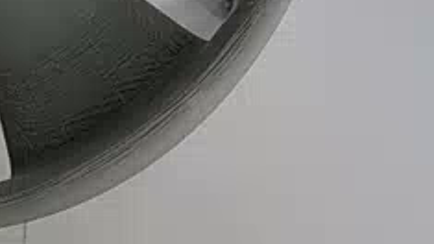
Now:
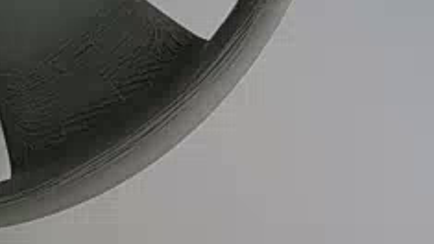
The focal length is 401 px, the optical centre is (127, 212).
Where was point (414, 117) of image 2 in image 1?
out of view
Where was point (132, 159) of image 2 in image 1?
moved
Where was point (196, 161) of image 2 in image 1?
[432, 63]
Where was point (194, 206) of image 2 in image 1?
[431, 107]
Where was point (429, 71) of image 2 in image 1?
out of view
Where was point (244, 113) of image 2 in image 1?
out of view
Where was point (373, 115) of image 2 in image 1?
out of view
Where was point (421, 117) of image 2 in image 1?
out of view
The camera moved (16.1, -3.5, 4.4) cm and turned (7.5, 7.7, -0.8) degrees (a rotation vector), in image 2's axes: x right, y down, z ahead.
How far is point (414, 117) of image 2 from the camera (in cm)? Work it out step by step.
Same point in image 1: out of view, so can't triangulate
Estimated depth ≈ 37.3 cm
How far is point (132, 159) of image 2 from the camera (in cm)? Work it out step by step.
Same point in image 1: it moved, so can't triangulate
Estimated depth ≈ 12.0 cm
